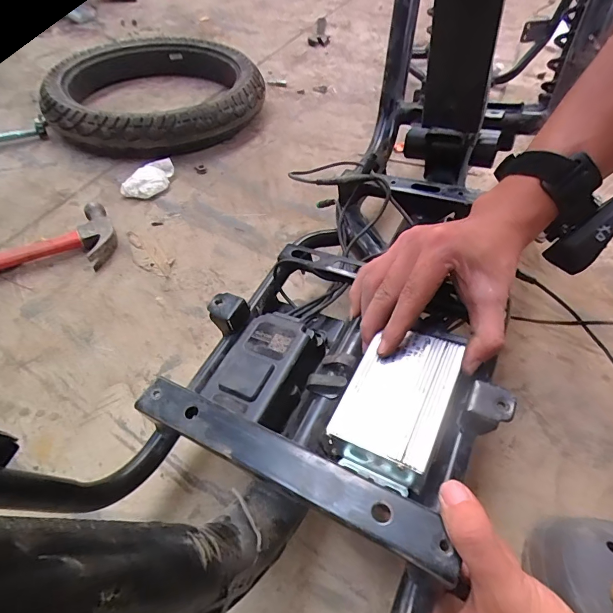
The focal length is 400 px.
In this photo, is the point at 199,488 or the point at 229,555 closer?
the point at 229,555

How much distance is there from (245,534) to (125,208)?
0.47m

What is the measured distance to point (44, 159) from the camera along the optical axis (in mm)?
611

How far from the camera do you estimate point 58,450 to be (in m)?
0.34

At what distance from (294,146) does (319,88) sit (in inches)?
10.84

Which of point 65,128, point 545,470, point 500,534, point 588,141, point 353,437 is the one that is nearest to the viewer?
point 353,437

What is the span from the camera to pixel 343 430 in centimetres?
25.9

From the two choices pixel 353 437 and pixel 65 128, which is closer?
pixel 353 437

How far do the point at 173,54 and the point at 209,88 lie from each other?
9.5 cm

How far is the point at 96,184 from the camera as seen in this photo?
0.58 m

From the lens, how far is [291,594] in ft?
0.94

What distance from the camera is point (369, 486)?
0.23 meters

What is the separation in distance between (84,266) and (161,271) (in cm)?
9.3

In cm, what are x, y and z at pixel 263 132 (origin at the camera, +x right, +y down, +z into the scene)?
(-7.7, -31.0, 71.0)

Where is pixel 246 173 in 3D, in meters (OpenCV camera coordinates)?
(-0.095, -0.212, 0.631)

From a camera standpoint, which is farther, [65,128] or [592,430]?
[65,128]

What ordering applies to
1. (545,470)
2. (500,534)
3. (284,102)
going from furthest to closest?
1. (284,102)
2. (545,470)
3. (500,534)

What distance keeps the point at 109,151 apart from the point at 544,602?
69.6cm

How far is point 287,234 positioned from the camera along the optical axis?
0.53m

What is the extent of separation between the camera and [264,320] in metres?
0.34

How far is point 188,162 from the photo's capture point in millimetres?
627

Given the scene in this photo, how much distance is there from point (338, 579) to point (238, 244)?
1.230 feet

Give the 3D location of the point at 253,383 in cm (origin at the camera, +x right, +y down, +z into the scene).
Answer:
(-3.9, 5.7, 29.4)
